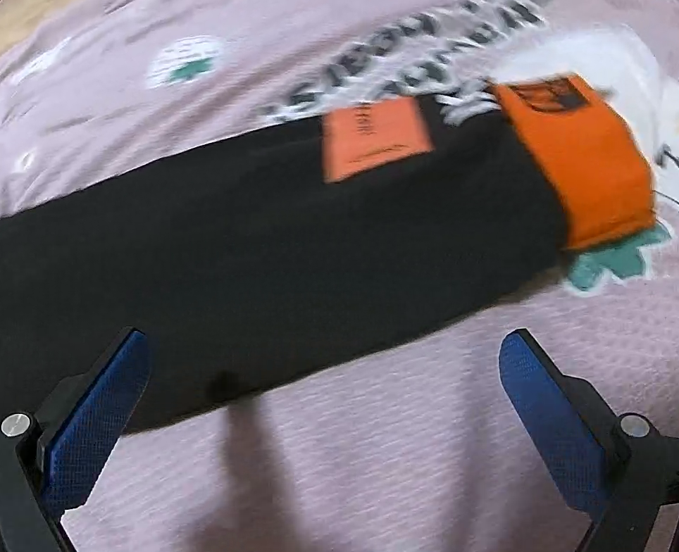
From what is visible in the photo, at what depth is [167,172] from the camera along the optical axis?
0.193m

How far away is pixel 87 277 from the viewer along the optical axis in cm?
17.1

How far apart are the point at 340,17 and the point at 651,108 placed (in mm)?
188

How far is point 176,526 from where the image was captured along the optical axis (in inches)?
4.64

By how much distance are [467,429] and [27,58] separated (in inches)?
21.97

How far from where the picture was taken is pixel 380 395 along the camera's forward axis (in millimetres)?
128

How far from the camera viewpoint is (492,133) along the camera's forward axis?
14.6cm

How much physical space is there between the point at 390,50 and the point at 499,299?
0.146m

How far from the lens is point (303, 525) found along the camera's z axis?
0.111 m

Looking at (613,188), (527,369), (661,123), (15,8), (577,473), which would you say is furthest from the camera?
(15,8)

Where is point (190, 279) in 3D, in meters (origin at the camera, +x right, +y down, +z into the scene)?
(-0.056, 0.002, 0.158)

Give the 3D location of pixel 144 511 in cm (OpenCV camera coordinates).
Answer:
(-6.5, 8.4, 12.2)

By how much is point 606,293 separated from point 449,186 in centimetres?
6.8

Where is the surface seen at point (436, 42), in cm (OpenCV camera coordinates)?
(5.3, -12.2, 20.0)

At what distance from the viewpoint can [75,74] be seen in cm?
29.7

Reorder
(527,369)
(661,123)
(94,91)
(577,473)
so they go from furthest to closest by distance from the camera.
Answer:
(94,91) > (661,123) > (527,369) > (577,473)

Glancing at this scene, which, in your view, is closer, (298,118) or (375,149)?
(375,149)

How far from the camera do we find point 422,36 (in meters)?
0.204

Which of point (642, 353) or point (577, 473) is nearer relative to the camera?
point (577, 473)

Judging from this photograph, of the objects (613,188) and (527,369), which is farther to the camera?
(613,188)

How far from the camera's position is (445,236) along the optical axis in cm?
14.0

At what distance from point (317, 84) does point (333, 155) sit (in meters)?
0.057

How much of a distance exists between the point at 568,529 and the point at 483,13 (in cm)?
24.7
